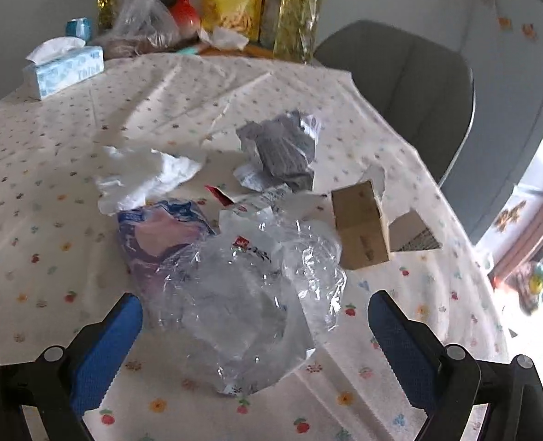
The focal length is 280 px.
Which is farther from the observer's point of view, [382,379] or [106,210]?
[106,210]

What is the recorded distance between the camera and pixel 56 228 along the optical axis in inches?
6.22

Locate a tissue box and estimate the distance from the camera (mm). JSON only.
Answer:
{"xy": [65, 68], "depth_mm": 322}

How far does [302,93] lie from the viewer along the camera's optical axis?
405 millimetres

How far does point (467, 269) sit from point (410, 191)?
0.097 m

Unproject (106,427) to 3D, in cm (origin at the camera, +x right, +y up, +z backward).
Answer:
(-7.2, -9.4, -8.5)

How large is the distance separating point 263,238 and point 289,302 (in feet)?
0.106

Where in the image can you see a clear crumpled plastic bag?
(254, 289)

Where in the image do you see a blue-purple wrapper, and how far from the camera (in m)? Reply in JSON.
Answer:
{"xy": [162, 234], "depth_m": 0.147}

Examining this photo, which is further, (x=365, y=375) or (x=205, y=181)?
(x=205, y=181)

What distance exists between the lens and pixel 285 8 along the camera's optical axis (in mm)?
468

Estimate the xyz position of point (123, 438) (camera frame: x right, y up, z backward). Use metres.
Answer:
(-0.064, -0.098, -0.085)

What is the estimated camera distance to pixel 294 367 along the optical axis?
0.111 m

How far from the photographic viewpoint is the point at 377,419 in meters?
0.110

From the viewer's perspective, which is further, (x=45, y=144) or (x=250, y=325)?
(x=45, y=144)

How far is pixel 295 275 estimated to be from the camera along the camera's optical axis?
12.6 centimetres

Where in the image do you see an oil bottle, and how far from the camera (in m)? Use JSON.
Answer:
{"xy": [296, 22], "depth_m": 0.478}

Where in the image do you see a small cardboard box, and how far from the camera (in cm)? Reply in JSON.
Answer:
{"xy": [360, 225], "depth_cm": 14.7}

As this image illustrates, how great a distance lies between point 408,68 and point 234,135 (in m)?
0.642

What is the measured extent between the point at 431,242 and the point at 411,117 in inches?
23.95

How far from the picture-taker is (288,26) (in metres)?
0.488

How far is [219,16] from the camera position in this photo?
607 millimetres

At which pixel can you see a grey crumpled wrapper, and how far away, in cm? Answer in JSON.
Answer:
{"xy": [282, 146], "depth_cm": 18.8}
